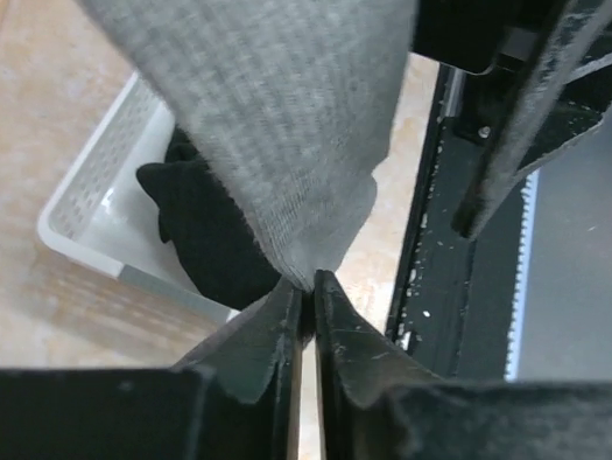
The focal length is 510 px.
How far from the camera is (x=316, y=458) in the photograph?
16.38 inches

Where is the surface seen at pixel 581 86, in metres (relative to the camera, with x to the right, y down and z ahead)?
(0.077, -0.040, 0.139)

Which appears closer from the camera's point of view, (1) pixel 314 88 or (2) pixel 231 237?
(1) pixel 314 88

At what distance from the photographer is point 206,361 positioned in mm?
82

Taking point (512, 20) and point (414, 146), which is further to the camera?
point (414, 146)

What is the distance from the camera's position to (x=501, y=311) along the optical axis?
1.682 feet

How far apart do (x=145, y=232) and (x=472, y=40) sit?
34.9cm

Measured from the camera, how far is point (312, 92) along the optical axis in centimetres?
9.8

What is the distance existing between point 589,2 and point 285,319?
0.089 meters

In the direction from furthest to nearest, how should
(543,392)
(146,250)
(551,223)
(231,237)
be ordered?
1. (551,223)
2. (146,250)
3. (231,237)
4. (543,392)

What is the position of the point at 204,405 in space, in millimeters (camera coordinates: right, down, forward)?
(-7, 12, 35)

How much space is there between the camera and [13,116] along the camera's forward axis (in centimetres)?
44.3

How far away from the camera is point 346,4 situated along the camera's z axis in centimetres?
9.5

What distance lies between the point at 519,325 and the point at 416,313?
11.4 centimetres

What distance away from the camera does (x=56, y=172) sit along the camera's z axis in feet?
1.435

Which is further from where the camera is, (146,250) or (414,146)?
(414,146)

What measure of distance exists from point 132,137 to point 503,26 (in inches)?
14.43

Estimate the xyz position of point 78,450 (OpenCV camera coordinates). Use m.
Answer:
(-0.014, 0.014, 0.032)

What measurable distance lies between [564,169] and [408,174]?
8.48 inches

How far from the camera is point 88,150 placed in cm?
36.5

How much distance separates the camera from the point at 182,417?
33mm

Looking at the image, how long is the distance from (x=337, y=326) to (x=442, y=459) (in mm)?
70

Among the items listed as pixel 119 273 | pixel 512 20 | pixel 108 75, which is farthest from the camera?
pixel 108 75
